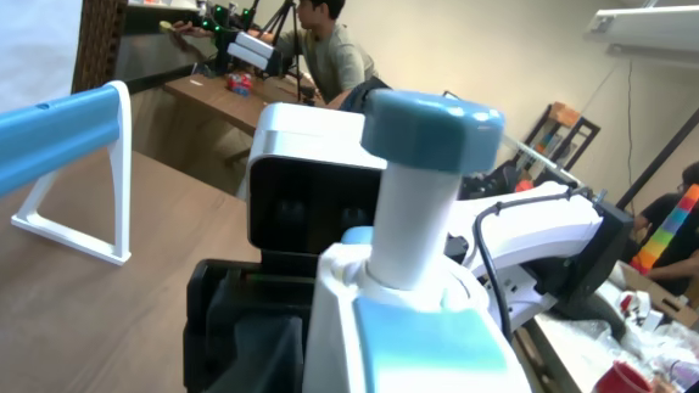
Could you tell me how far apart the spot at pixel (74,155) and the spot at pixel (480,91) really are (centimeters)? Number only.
305.5

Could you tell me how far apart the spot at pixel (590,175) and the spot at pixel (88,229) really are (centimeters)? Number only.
359.9

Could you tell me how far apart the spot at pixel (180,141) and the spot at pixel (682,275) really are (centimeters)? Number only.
288.8

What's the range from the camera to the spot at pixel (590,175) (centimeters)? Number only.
328.2

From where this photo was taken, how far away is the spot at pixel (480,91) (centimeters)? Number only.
308.8

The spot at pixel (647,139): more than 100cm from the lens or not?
Yes.

